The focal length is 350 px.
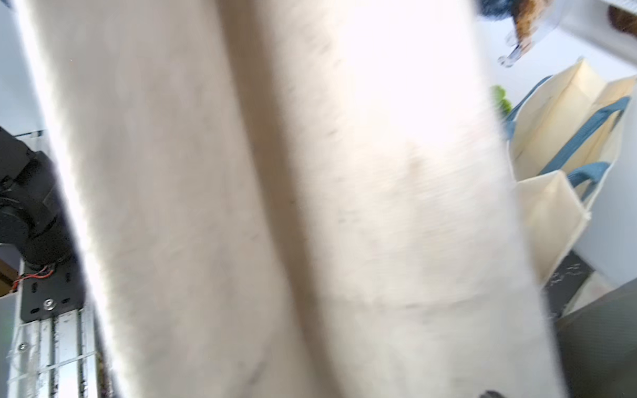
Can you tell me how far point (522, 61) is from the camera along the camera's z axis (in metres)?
0.630

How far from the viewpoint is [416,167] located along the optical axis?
0.297ft

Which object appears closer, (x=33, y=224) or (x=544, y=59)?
(x=33, y=224)

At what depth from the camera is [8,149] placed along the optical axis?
1.291ft

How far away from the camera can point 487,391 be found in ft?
0.291

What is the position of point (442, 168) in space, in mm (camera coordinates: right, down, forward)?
(31, -7, 89)

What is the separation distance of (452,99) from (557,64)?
631mm

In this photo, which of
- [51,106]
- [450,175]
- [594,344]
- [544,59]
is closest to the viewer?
[51,106]

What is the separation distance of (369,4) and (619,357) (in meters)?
0.215

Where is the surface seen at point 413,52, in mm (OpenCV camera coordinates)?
(23, -32, 86)

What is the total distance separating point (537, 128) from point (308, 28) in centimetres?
53.0

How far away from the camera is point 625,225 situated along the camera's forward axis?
539mm

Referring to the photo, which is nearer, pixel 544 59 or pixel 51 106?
pixel 51 106

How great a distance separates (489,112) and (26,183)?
1.659 feet

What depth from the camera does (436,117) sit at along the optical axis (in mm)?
88

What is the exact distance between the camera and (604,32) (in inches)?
20.50

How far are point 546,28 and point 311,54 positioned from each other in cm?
65.1

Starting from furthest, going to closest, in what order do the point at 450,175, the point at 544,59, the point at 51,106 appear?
1. the point at 544,59
2. the point at 450,175
3. the point at 51,106

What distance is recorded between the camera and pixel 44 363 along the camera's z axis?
403 millimetres

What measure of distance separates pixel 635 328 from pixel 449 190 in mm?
175

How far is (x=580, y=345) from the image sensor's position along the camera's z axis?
0.210 metres

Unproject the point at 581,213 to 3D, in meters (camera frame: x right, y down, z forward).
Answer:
(0.216, 0.011, 0.297)
